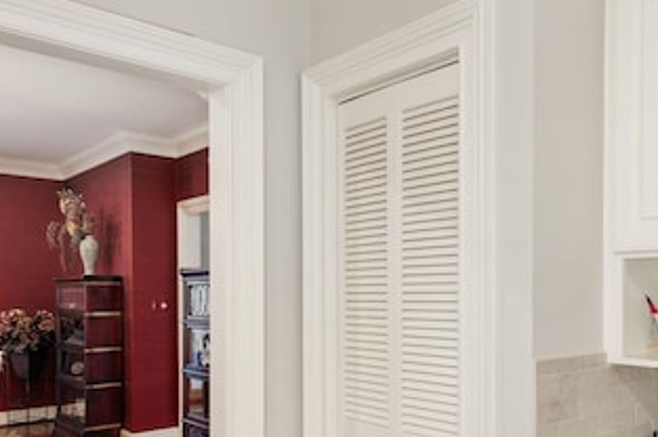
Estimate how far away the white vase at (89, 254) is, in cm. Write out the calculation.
Edges: (89, 233), (89, 276)
True size ≈ 38.6 cm
Apparent size = 276 − 233 = 43 px
Focal length ≈ 640 px
Distance from the camera = focal length × true size ÷ apparent size = 640 × 38.6 ÷ 43 = 574.5 cm
